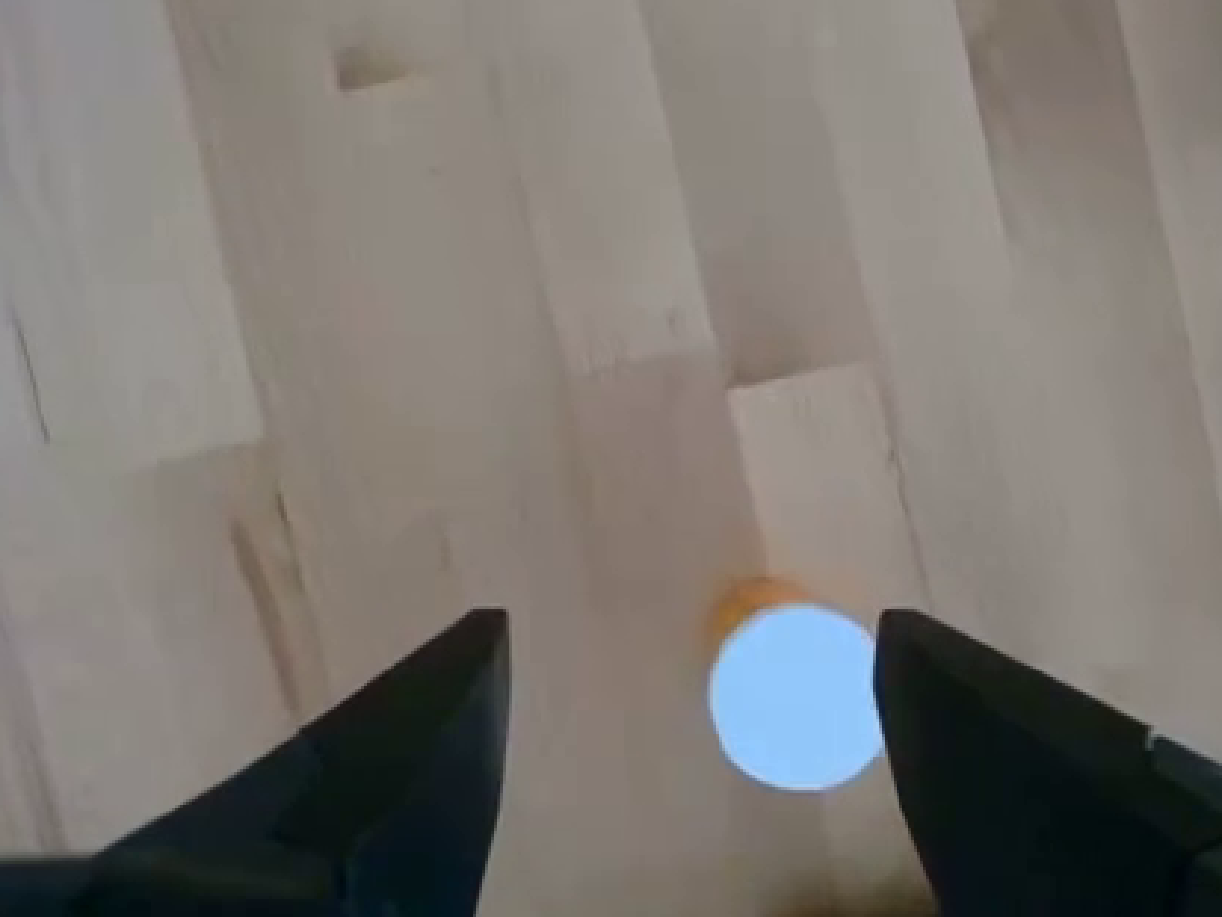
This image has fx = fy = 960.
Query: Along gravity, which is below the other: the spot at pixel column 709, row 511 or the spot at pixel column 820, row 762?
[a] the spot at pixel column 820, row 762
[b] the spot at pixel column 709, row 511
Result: [b]
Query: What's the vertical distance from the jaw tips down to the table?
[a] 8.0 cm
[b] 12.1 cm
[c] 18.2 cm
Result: [c]
